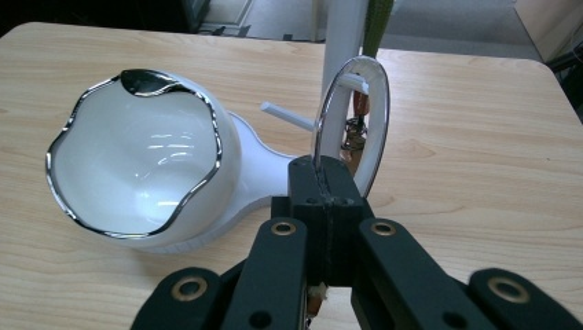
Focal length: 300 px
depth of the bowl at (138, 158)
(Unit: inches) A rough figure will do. 11
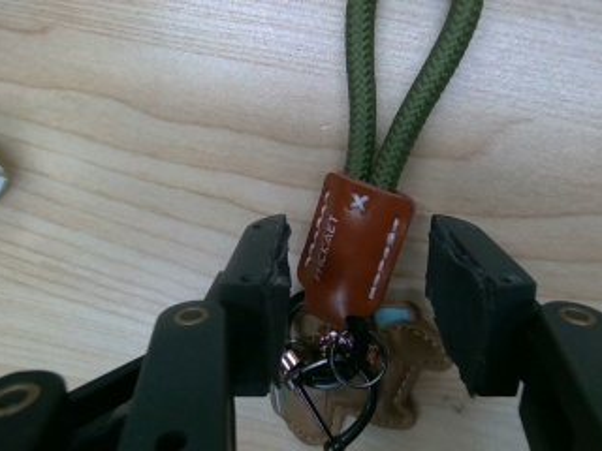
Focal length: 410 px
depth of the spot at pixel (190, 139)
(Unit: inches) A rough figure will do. 5
